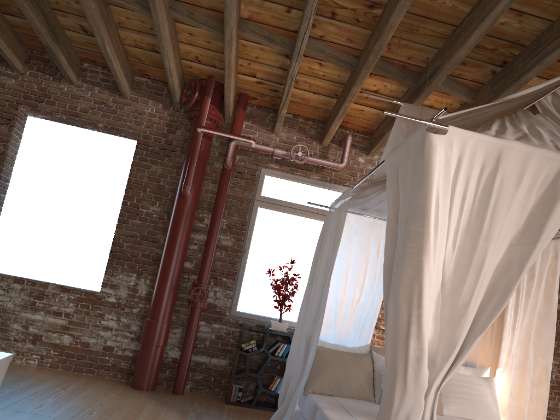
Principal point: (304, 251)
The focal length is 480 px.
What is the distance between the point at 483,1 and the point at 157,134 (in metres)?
3.67

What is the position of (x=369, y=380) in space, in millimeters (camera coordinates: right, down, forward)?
(552, 1082, 4040)

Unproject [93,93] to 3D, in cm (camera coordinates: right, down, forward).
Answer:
(-238, -178, 544)

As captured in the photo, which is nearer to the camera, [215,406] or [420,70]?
[420,70]

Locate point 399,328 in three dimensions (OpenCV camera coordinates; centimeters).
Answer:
(43, 35, 218)

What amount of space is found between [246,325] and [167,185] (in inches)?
72.1

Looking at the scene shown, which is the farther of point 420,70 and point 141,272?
point 141,272

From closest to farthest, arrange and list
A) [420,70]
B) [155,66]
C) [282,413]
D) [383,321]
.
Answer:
[282,413]
[420,70]
[155,66]
[383,321]

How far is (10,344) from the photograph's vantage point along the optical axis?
16.7 feet

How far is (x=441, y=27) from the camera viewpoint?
377cm

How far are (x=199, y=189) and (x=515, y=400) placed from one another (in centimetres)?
372

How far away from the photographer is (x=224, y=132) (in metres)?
5.06

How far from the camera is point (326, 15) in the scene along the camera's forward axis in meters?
3.87

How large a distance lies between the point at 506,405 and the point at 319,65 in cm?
356

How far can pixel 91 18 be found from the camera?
160 inches

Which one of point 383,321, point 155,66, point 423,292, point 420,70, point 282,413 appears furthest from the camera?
point 383,321

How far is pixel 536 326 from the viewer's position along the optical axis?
4.00 meters

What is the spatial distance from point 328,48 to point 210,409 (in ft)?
11.7

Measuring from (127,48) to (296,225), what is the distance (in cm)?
261

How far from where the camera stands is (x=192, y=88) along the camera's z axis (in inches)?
209

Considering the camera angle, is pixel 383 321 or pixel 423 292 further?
pixel 383 321

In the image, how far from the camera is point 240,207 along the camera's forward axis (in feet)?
18.3

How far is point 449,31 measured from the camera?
12.4ft
